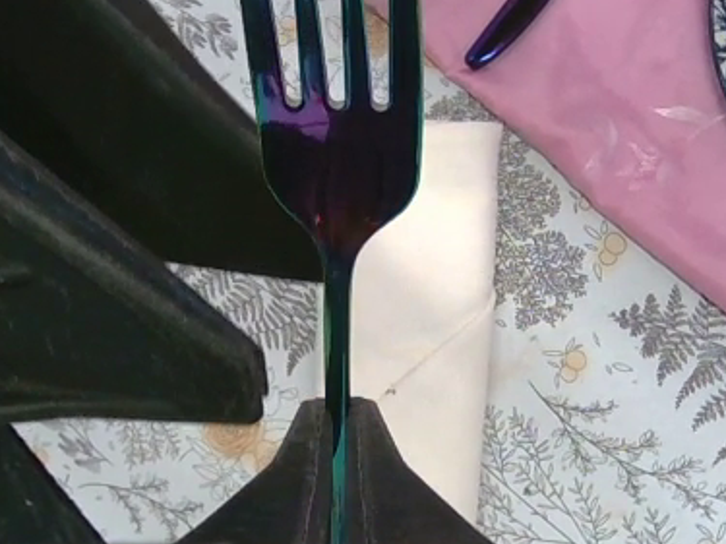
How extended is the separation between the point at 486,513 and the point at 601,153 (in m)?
0.19

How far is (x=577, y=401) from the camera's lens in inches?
14.62

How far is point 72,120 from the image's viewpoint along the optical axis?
0.14 metres

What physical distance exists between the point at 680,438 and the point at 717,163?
0.13 meters

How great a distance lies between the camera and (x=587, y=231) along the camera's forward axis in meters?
0.38

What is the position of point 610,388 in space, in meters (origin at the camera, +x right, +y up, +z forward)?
(0.120, -0.056, 0.367)

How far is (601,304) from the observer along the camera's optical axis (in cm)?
37.3

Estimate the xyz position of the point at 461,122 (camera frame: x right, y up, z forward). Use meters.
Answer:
(0.052, 0.077, 0.405)

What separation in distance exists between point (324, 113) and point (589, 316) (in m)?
0.29

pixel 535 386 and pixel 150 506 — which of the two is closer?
pixel 535 386

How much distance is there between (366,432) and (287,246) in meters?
0.04

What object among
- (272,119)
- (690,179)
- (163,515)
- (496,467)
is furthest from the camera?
(163,515)

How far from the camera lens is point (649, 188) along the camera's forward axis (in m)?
0.36

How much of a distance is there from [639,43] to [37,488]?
0.43 metres

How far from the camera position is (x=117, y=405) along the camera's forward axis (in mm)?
109

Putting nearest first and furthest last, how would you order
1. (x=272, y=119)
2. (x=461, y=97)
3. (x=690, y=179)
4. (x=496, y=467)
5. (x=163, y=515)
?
(x=272, y=119) → (x=690, y=179) → (x=496, y=467) → (x=461, y=97) → (x=163, y=515)

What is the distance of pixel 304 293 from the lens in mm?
423

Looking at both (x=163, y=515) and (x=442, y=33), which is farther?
(x=163, y=515)

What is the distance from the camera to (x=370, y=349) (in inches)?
14.70

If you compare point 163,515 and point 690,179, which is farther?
point 163,515

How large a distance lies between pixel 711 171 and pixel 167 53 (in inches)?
11.57

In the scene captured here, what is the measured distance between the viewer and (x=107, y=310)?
102 mm

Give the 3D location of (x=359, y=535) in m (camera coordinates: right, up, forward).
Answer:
(0.000, -0.028, 0.080)
